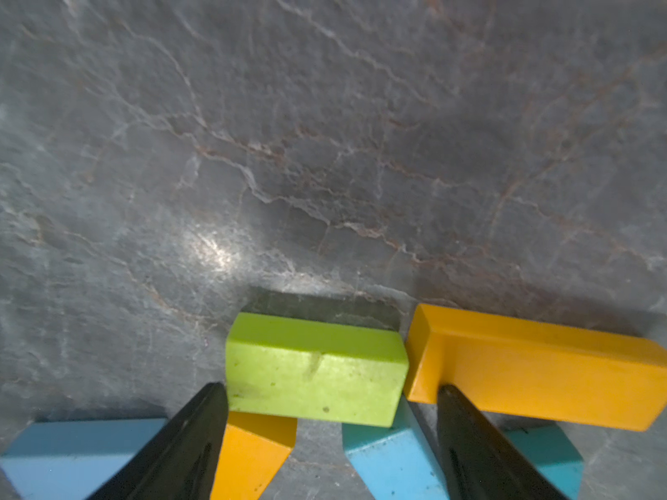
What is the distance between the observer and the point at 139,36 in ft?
0.226

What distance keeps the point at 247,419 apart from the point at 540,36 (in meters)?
0.144

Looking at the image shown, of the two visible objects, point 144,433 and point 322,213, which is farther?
point 144,433

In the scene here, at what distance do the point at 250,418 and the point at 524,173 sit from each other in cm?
12.2

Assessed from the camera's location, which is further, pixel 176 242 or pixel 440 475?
pixel 440 475

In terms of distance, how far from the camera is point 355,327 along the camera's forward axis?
0.102 metres

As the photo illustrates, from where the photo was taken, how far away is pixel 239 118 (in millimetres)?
77

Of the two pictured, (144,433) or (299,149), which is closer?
(299,149)

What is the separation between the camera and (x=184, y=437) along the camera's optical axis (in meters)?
0.074

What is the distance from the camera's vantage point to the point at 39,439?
11.3cm

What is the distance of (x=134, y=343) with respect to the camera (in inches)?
4.14

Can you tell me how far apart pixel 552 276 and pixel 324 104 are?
0.305 ft

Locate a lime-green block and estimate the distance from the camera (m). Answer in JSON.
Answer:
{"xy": [314, 372], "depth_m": 0.093}

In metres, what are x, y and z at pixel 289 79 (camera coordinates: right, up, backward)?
(-0.012, 0.043, -0.073)

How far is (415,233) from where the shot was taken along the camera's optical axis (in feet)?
0.297

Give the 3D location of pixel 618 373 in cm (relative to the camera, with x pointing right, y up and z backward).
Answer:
(9.4, -3.8, -9.5)

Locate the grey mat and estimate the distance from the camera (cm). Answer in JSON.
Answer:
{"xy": [314, 129], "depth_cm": 7.8}

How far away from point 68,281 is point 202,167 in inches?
2.51

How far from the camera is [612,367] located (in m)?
0.094

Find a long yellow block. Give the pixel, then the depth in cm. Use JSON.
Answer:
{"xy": [539, 372], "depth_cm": 9.5}
